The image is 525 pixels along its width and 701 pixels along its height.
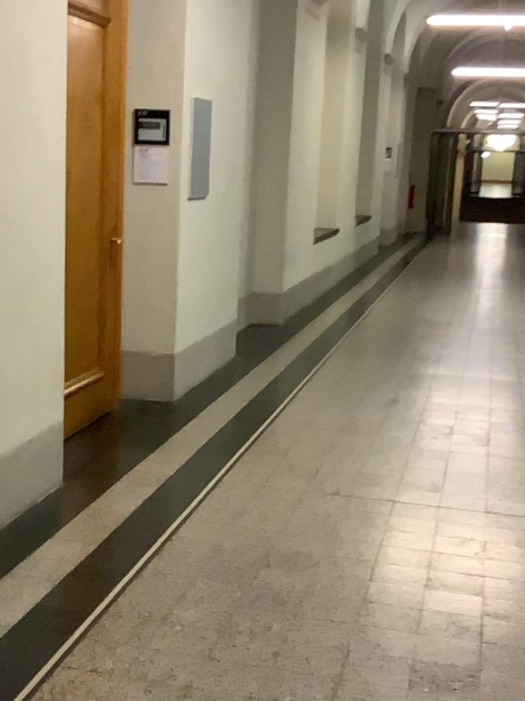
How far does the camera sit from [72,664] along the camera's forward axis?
331 cm

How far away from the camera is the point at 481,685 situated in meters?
3.33

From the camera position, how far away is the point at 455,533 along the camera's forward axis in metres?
4.62

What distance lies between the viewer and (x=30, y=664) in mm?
3284

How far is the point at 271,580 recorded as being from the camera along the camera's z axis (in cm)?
405
